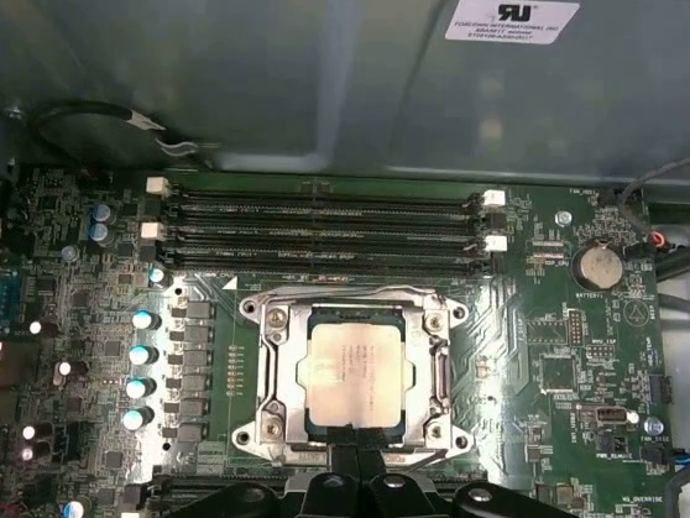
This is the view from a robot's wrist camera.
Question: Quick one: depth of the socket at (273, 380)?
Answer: Around 21.0 cm.

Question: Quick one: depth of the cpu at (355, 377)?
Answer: Around 21.0 cm.

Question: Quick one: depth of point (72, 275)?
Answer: Around 21.7 cm.

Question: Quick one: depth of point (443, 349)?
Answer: Around 21.8 cm.

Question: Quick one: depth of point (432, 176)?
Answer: Around 23.6 cm.

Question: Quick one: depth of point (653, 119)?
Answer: Around 18.1 cm.

